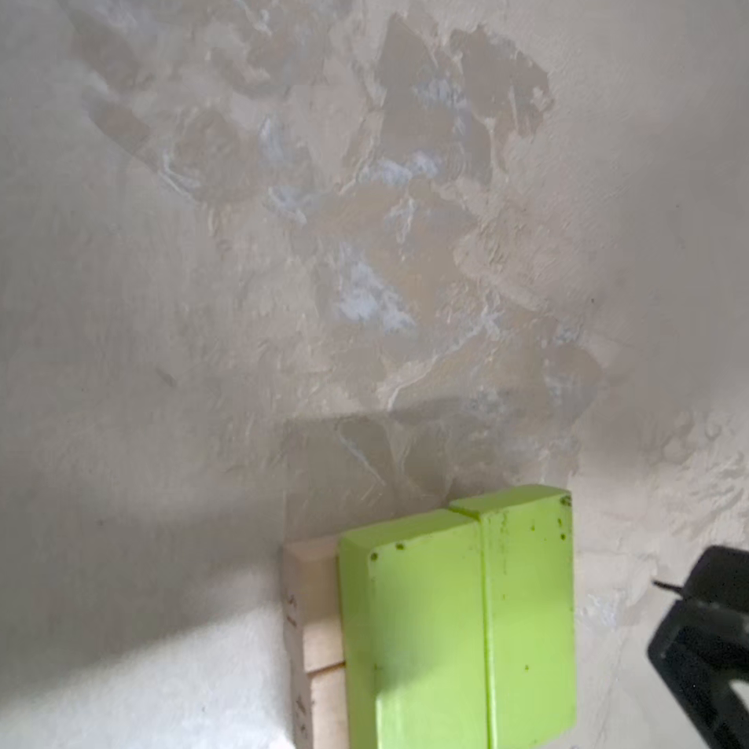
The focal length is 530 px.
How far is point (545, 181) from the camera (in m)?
0.164
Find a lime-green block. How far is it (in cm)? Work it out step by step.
Pixel: (410, 562)
Edge pixels: (346, 674), (484, 668)
Apparent span = √((484 - 346)² + (674 - 668)²) = 138 px
Physical span ≈ 3.2 cm
Depth = focal length × physical span / apparent span = 530 × 3.2 / 138 = 12.3 cm
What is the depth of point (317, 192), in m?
0.127
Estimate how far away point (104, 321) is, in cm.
10.7
